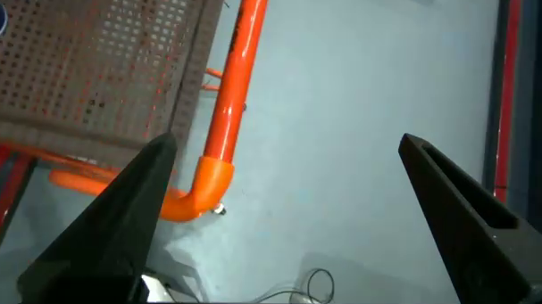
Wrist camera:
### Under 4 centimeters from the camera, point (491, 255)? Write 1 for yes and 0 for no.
0

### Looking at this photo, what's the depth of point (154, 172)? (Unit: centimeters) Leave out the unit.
9.4

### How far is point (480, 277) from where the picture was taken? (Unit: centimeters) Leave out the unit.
7.6

